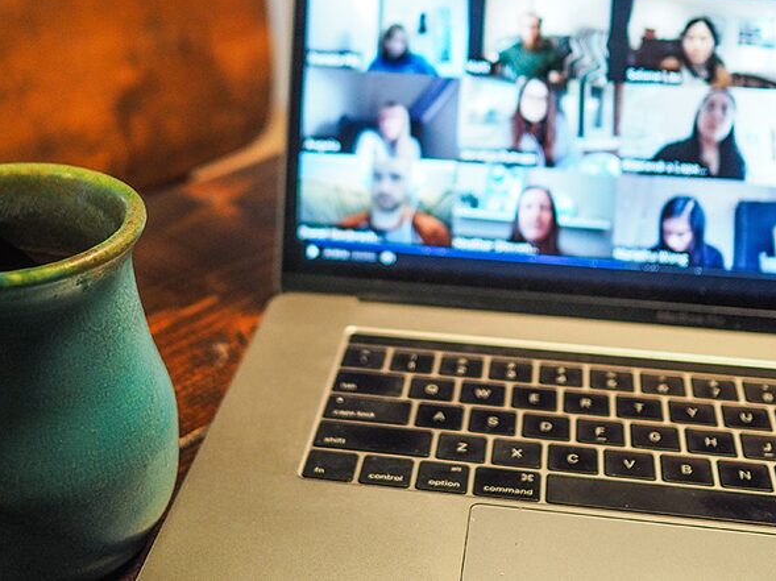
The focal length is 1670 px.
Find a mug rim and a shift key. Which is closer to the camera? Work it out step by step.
Mug rim: pixel (4, 278), depth ~ 45.6 cm
Shift key: pixel (373, 439), depth ~ 56.8 cm
Depths: 45.6 < 56.8
Closer to the camera: mug rim
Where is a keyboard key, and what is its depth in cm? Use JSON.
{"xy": [693, 503], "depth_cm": 53.4}
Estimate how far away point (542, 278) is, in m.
0.644
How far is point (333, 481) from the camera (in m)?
0.550
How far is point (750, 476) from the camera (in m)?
0.546
